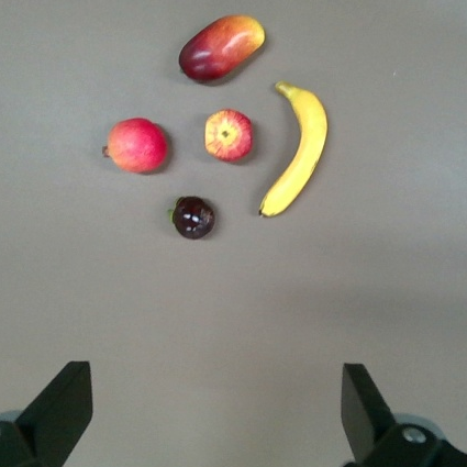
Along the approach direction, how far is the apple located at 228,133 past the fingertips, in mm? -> The apple located at 228,133: 412 mm.
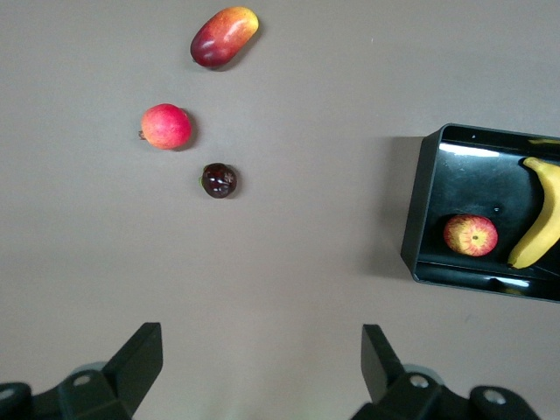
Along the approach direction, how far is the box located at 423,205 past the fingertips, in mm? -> The box located at 423,205: 353 mm.
